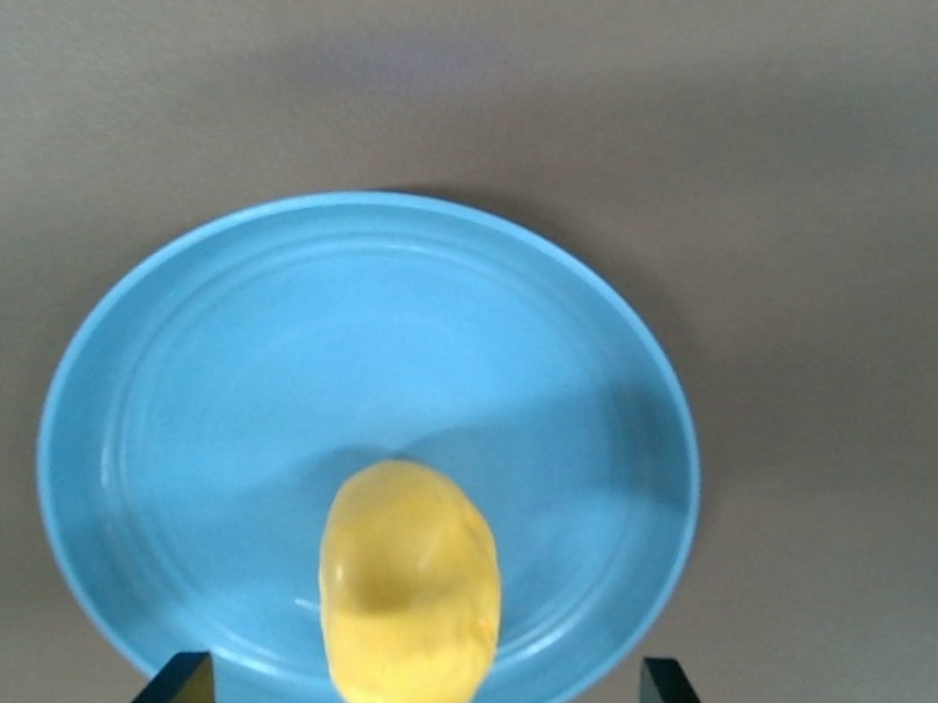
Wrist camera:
(1) If the goal is to get the blue plate seen at x=253, y=406 farther from the photo's vertical midline, should I tap its left or right side?
Solution: Right
(2) Dragging the blue plate seen at x=253, y=406 to the right in the image: away from the centre or toward the centre?
Solution: Toward the centre
